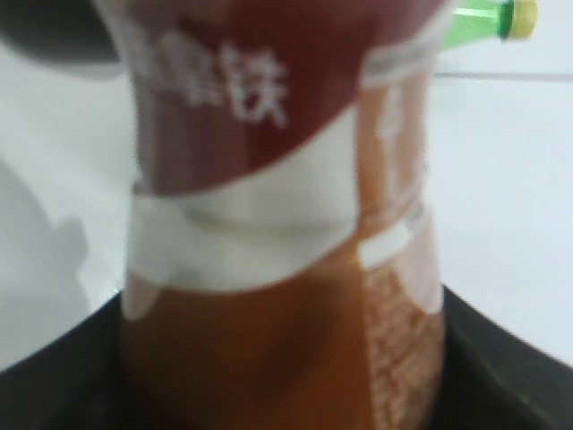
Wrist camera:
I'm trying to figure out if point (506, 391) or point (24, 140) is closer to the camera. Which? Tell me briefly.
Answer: Point (506, 391).
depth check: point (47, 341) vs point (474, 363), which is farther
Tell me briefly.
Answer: Point (47, 341) lies farther out.
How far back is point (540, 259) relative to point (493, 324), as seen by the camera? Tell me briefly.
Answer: It's 0.194 m deeper.
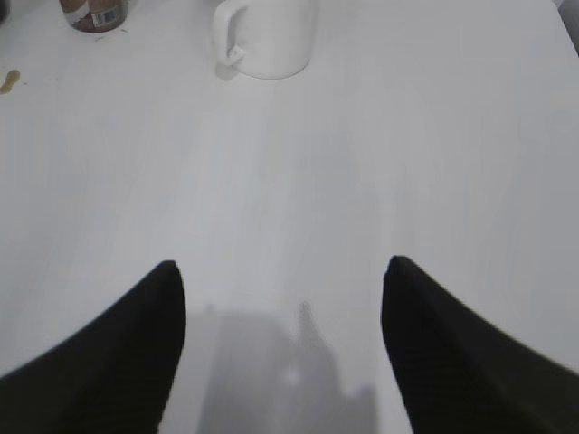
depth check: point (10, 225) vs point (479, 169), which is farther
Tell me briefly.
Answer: Point (479, 169) lies farther out.
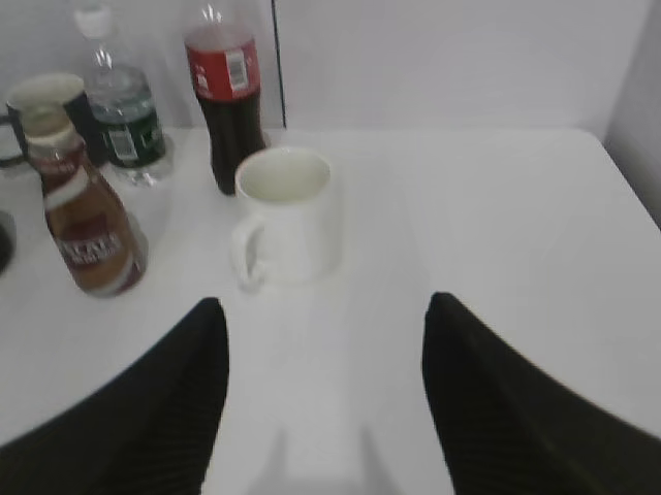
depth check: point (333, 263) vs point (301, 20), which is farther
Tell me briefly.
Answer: Point (301, 20) lies farther out.
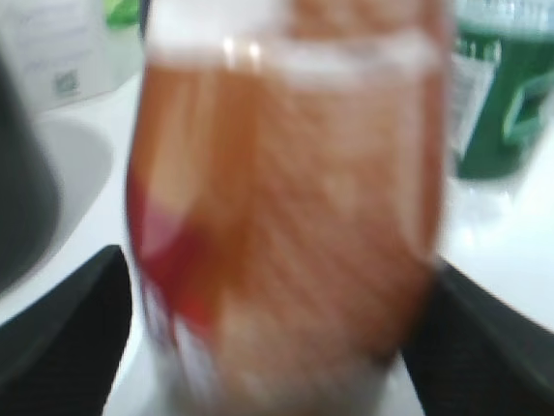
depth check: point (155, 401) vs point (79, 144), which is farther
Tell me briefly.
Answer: Point (79, 144) lies farther out.
